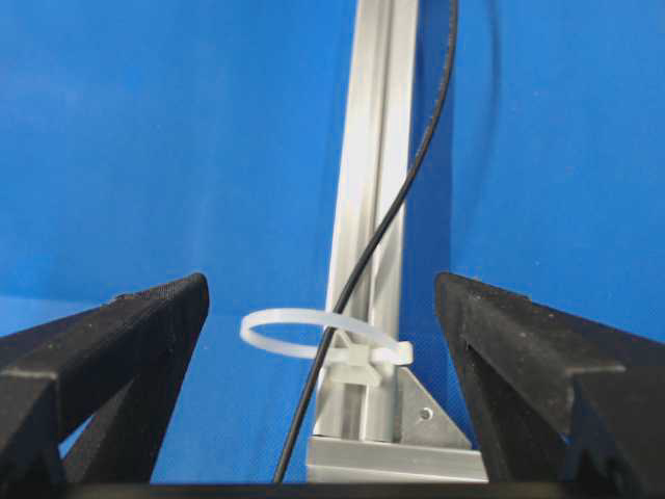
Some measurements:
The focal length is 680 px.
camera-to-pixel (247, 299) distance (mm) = 300
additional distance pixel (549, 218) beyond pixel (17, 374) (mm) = 228
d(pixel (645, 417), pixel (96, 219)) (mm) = 287
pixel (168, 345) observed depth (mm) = 128
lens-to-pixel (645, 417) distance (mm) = 75
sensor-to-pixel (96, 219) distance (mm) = 320
